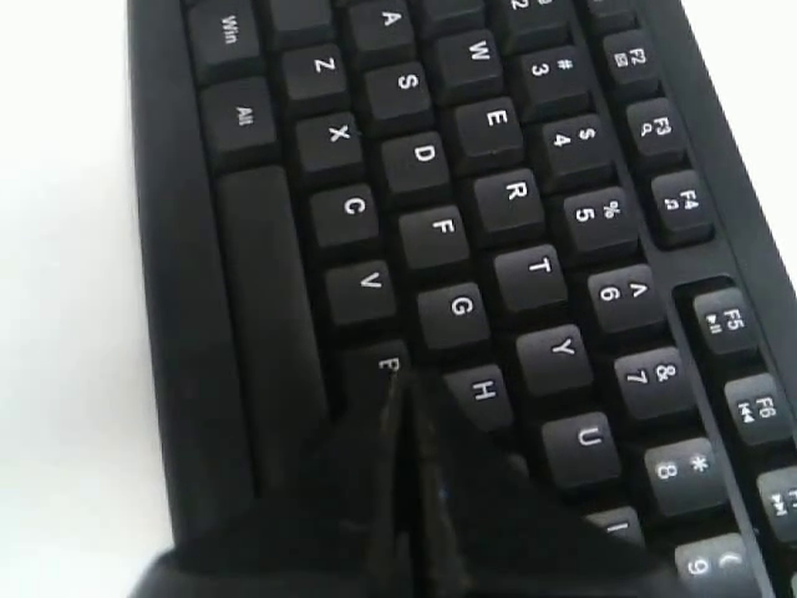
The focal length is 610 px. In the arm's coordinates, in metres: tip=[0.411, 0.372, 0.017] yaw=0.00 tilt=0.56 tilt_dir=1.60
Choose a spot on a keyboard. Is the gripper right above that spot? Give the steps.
Keyboard: pixel (493, 193)
Going straight down, the gripper lands at: (404, 444)
Offset right in the picture ≈ 0.020 m
Offset up in the picture ≈ 0.056 m
Picture right, in the arm's axes = (cos(yaw), sin(yaw)) = (cos(0.00), sin(0.00)) = (1.000, 0.000)
Picture up, in the arm's axes = (-sin(yaw), cos(yaw)) = (0.000, 1.000)
Move = offset right × picture right + offset up × picture up = 0.020 × (1.000, 0.000) + 0.056 × (0.000, 1.000) = (0.020, 0.056) m
New position = tip + move = (0.411, 0.372) + (0.020, 0.056) = (0.431, 0.428) m
Distance to move = √(0.020² + 0.056²) = 0.059 m
Lined up (within 0.02 m)? 0.059 ≥ 0.02, so no
